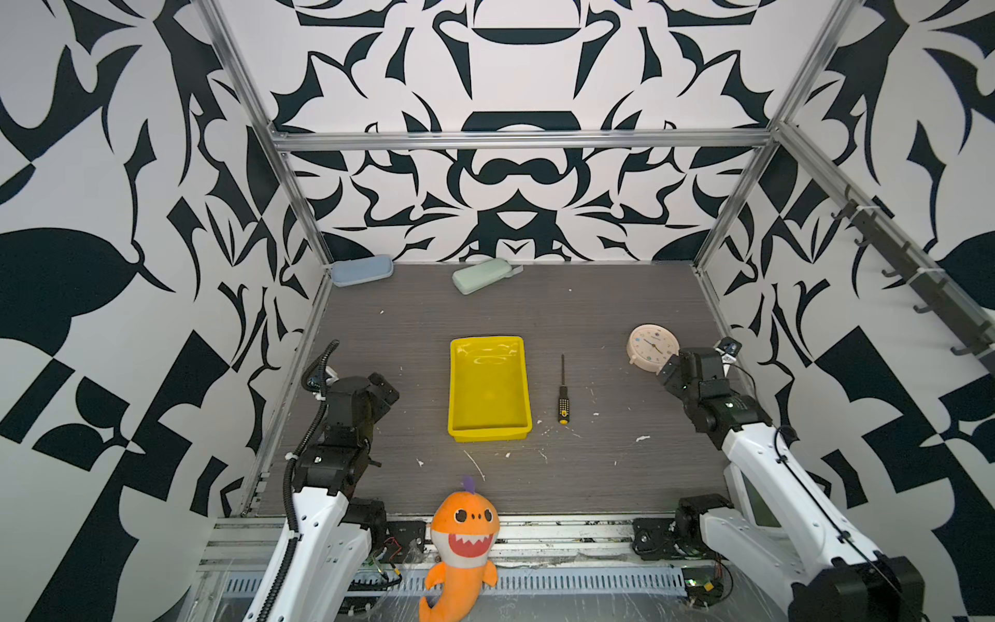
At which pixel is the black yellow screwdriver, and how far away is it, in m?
(563, 403), 0.913 m
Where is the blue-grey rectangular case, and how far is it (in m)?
(352, 271), 1.190 m
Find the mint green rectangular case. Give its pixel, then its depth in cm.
(468, 281), 116.4 cm
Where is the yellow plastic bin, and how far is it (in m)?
(488, 400), 0.938 m
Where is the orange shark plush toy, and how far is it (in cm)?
(465, 525), 69.4 cm
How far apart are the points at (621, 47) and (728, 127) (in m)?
0.349
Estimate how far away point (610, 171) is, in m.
1.043
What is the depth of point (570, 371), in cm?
99.4
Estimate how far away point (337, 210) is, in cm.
113.0
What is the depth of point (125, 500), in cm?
58.0
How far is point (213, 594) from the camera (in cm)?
70.1
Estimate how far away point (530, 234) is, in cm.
119.4
